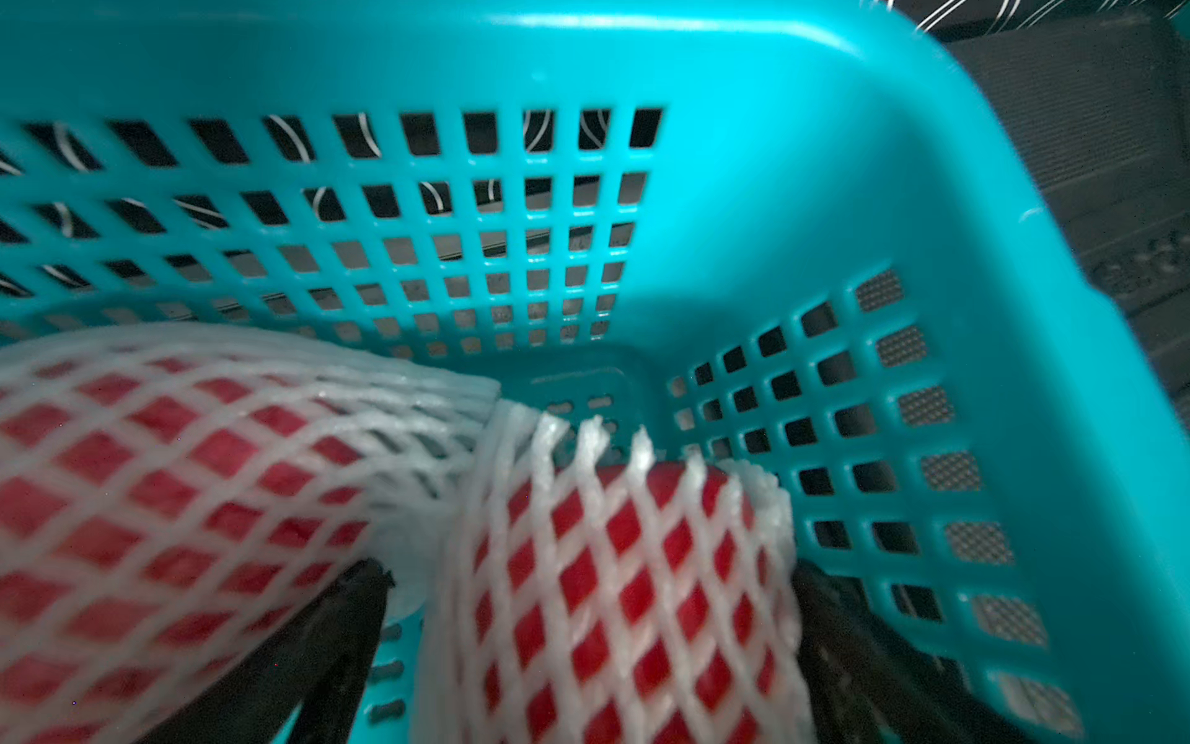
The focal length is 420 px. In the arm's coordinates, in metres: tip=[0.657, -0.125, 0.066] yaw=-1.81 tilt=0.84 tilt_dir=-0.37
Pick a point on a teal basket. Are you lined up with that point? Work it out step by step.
Teal basket: at (704, 218)
Where the gripper would land if lowered straight down: (586, 587)
Gap right in the image ≈ 0.028 m
Gap up in the image ≈ 0.080 m
Image right, in the arm's axes = (cos(yaw), sin(yaw)) = (cos(-1.81), sin(-1.81)) = (-0.237, -0.972)
Image up, in the arm's axes = (-sin(yaw), cos(yaw)) = (0.972, -0.237)
Move = gap right × image right + gap up × image up = 0.028 × (-0.237, -0.972) + 0.080 × (0.972, -0.237) = (0.071, -0.046) m
Target = tip + move = (0.657, -0.125) + (0.071, -0.046) = (0.728, -0.171) m
Distance to move = √(0.071² + (-0.046)²) = 0.085 m
Lined up (within 0.02 m)? 0.085 ≥ 0.02, so no
